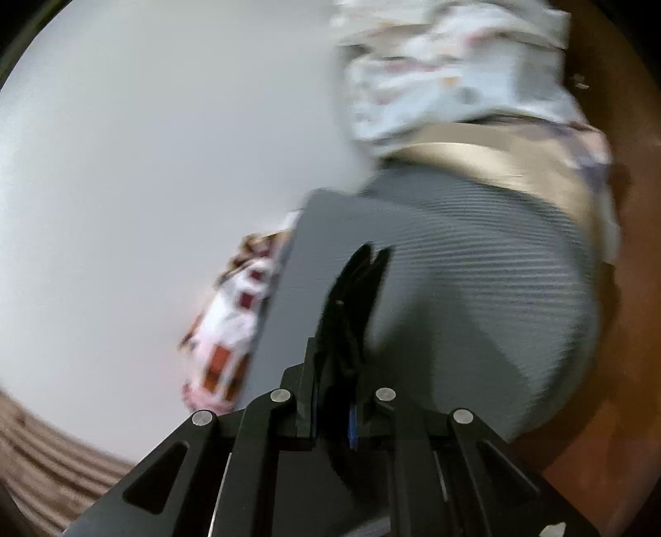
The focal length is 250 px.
Judging from the image, how far is pixel 175,245 from pixel 256,70 in inches?

roughly 22.1 in

Can you tell how far pixel 150,115 is from the camera in inches?

roughly 18.1 in

Which is more close to camera, pixel 180,139 or pixel 175,245?

pixel 180,139

Of pixel 404,135 and pixel 217,168, which is a longer way from the camera?

pixel 217,168

What is the direct line distance between pixel 217,168 and pixel 150,115 in inches?

roughly 11.0 in

How far is pixel 256,70 from where the picture was taken in inches?

roughly 20.6 in

